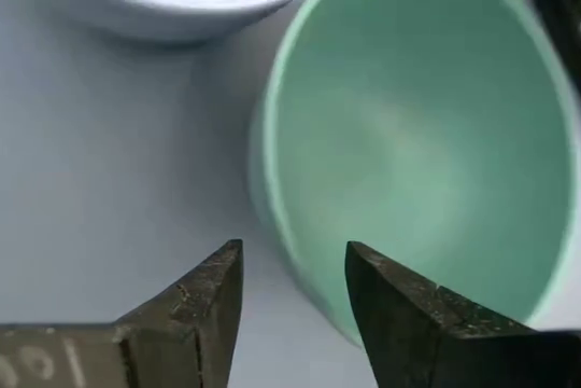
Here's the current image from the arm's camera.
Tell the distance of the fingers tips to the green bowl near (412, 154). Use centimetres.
~12.8cm.
